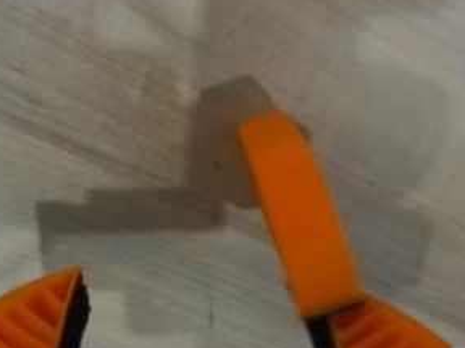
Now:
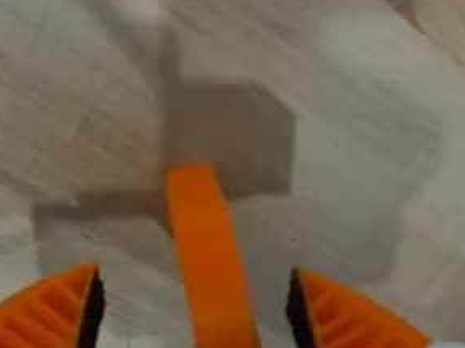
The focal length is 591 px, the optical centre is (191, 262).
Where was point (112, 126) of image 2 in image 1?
[175, 81]
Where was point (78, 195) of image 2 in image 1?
[148, 157]
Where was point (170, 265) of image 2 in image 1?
[245, 221]
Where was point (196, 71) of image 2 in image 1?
[255, 12]
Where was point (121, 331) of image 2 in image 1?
[202, 296]
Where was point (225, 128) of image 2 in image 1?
[290, 70]
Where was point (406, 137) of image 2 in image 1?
out of view
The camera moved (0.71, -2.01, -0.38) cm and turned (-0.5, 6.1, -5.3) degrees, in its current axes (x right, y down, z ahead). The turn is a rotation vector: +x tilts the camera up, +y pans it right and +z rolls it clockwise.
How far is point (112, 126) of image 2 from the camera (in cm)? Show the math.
In image 1: (175, 81)
Lens distortion: small
Without the rotation = (175, 81) rotated by (0.5, -6.1, 5.3) degrees = (129, 70)
Shift in y = 70 − 126 = -56 px
Pixels from centre = 70 − 262 = -192 px
Depth = (focal length × move down − pixels from centre × move ahead) ÷ shift = (591 × (-2.01) − (-192) × (-0.38)) ÷ (-56) = (-1187.91 − 72.96) ÷ (-56) = -1260.87 ÷ (-56) = 22.5 cm
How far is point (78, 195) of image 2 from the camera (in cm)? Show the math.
In image 1: (148, 157)
Lens distortion: small
Without the rotation = (148, 157) rotated by (0.5, -6.1, 5.3) degrees = (94, 144)
Shift in y = 144 − 195 = -51 px
Pixels from centre = 144 − 262 = -118 px
Depth = (focal length × move down − pixels from centre × move ahead) ÷ shift = (591 × (-2.01) − (-118) × (-0.38)) ÷ (-51) = (-1187.91 − 44.84) ÷ (-51) = -1232.75 ÷ (-51) = 24.2 cm
